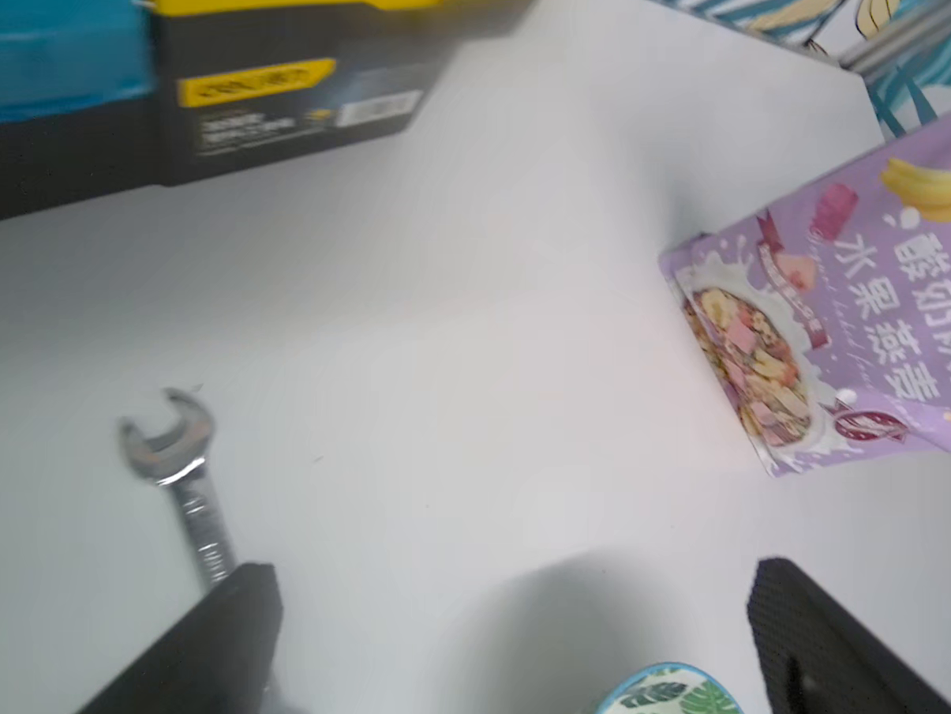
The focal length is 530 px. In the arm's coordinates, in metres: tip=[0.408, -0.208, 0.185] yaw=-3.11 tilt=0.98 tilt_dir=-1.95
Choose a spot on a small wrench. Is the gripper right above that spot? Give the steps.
Small wrench: pixel (168, 459)
Spot straight below the gripper: (313, 544)
Offset right in the image: about -0.060 m
Offset up in the image: about 0.030 m
Image right, in the arm's axes = (cos(yaw), sin(yaw)) = (cos(-3.11), sin(-3.11)) = (-1.000, -0.032)
Image up, in the arm's axes = (-sin(yaw), cos(yaw)) = (0.032, -1.000)
Move = offset right * image right + offset up * image up = -0.060 * (-1.000, -0.032) + 0.030 * (0.032, -1.000) = (0.061, -0.028) m
New position = tip + move = (0.408, -0.208) + (0.061, -0.028) = (0.469, -0.236) m
Length of the move = sqrt(0.061^2 + (-0.028)^2) = 0.067 m
Lined up (within 0.02 m)? 0.067 >= 0.02, so no
